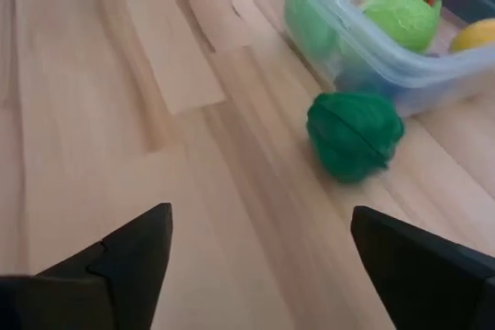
### Give the end-effector-frame move to the yellow lemon at column 489, row 30, all three parts. Use cm. Digits only. Positive means left and up and forward.
-16.9, 7.3, 13.1

